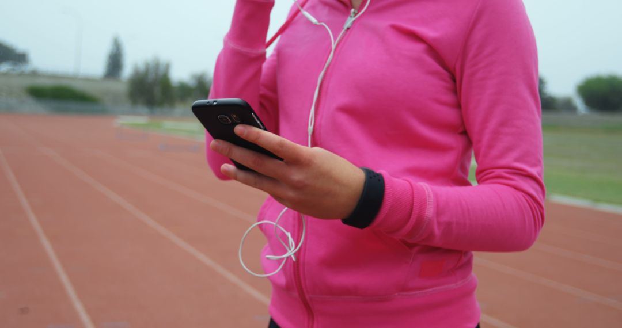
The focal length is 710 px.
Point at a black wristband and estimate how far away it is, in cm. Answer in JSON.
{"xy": [367, 201], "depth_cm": 73.4}
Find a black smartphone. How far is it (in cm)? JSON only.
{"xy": [227, 120], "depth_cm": 74.0}
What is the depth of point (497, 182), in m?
0.79
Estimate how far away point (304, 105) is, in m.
0.94
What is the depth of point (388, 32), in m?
0.89
